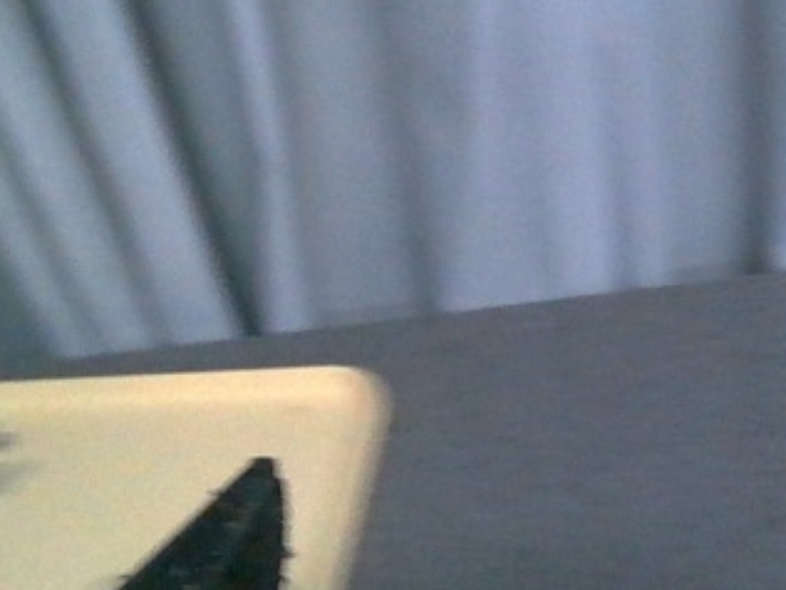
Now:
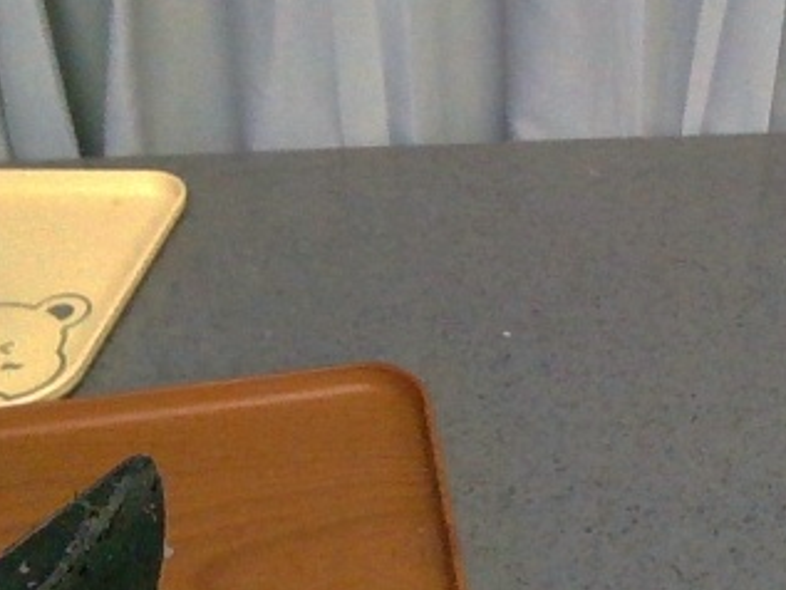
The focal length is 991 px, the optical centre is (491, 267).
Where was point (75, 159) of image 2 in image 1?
[238, 343]
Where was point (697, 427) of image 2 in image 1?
out of view
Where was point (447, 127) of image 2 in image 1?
[686, 256]
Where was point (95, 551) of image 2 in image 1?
on the gripper
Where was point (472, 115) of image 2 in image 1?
[717, 236]
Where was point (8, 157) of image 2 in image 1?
[157, 343]
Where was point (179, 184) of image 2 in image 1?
[371, 382]
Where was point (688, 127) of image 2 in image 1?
out of view
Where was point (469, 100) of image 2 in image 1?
[715, 225]
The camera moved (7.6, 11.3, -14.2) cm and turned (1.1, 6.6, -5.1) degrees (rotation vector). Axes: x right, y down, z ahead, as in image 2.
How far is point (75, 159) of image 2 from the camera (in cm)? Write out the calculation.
Match in image 1: (238, 343)
Lens distortion: small
With the camera's turn undone = (238, 343) rotated by (-1.1, -6.6, 5.1) degrees = (105, 336)
Shift in y = 336 - 159 = 177 px
Pixels from centre = 336 - 267 = 69 px
Depth = (focal length * move down - pixels from centre * move ahead) / shift = (991 * 11.3 - 69 * (-14.2)) / 177 = (11198.3 - (-979.8)) / 177 = 12178.1 / 177 = 68.8 cm
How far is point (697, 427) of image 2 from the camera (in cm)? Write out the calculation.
Match in image 1: out of view, so can't triangulate
Depth ~ 45.4 cm
